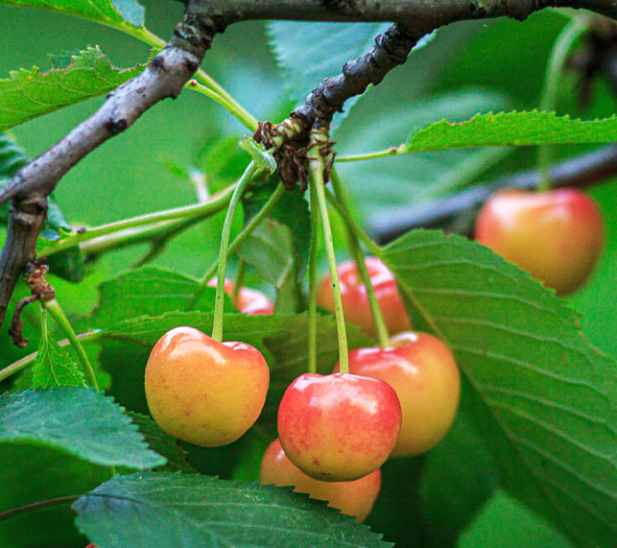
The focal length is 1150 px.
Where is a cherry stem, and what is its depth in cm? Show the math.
Position in the image: (327, 235)
Opposite edges: (314, 128), (346, 371)
Size in pixels = √((346 - 314)² + (371 - 128)²) = 245 px
Actual size ≈ 4.7 cm
Distance = focal length × actual size / size in pixels = 1150 × 4.7 / 245 = 22.1 cm
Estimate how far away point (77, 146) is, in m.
0.18
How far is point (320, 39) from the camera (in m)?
0.27
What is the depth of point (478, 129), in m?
0.22
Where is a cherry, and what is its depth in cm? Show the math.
Position in the image: (204, 387)
Opposite edges: (146, 366), (262, 407)
Size in pixels = √((262 - 146)² + (407 - 366)²) = 123 px
Actual size ≈ 2.1 cm
Distance = focal length × actual size / size in pixels = 1150 × 2.1 / 123 = 19.6 cm
